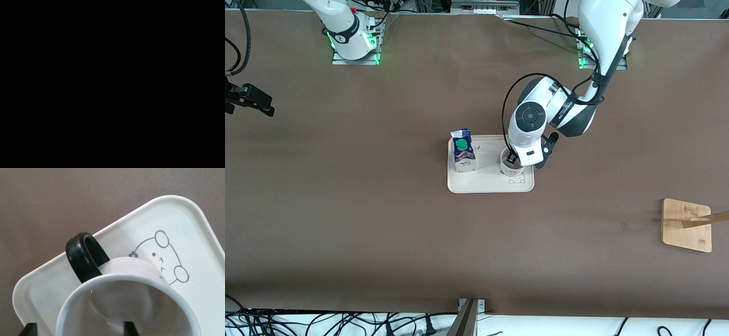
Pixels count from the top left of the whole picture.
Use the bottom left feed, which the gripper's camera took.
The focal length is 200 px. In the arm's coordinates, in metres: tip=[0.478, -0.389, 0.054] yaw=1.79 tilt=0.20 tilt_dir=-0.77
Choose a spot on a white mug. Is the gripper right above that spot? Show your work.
White mug: at (133, 299)
Spot straight below the gripper: (80, 330)
Gap right in the picture ≈ 0.043 m
Gap up in the picture ≈ 0.005 m
Picture right, in the arm's axes = (cos(yaw), sin(yaw)) = (cos(1.79), sin(1.79)) = (-0.217, 0.976)
Picture up, in the arm's axes = (-sin(yaw), cos(yaw)) = (-0.976, -0.217)
Move = gap right × picture right + gap up × picture up = 0.043 × (-0.217, 0.976) + 0.005 × (-0.976, -0.217) = (-0.014, 0.041) m
Target = tip + move = (0.478, -0.389) + (-0.014, 0.041) = (0.464, -0.348) m
Length of the move = √((-0.014)² + 0.041²) = 0.043 m
Lined up (within 0.02 m)? 0.043 ≥ 0.02, so no
